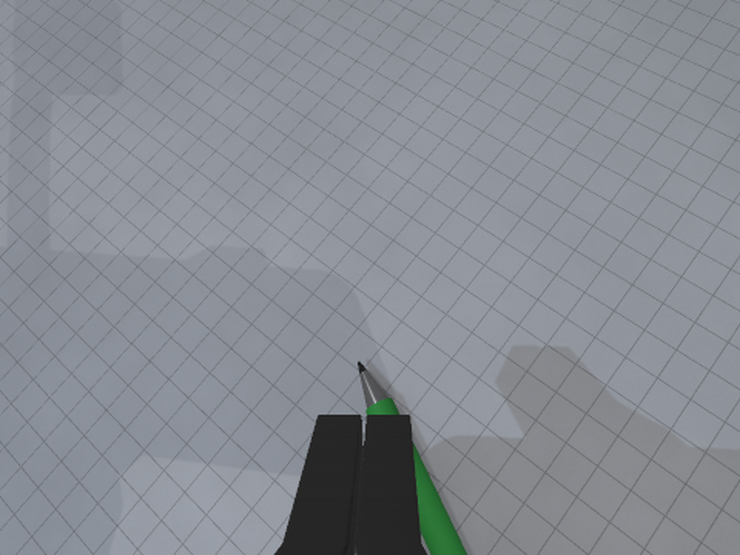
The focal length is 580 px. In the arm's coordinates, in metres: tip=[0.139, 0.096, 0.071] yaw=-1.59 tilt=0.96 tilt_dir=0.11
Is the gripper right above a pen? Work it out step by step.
Pen: at (429, 498)
Spot straight below the gripper: (427, 462)
Error right in the picture ≈ 0.002 m
Error up in the picture ≈ -0.012 m
Picture right, in the arm's axes = (cos(yaw), sin(yaw)) = (cos(-1.59), sin(-1.59)) = (-0.019, -1.000)
Picture up, in the arm's axes = (-sin(yaw), cos(yaw)) = (1.000, -0.019)
Move = error right * picture right + error up * picture up = 0.002 * (-0.019, -1.000) + (-0.012) * (1.000, -0.019) = (-0.012, -0.002) m
New position = tip + move = (0.139, 0.096) + (-0.012, -0.002) = (0.127, 0.094) m
Distance to move = sqrt((-0.012)^2 + (-0.002)^2) = 0.012 m
Lined up (within 0.02 m)? 0.012 < 0.02, so yes
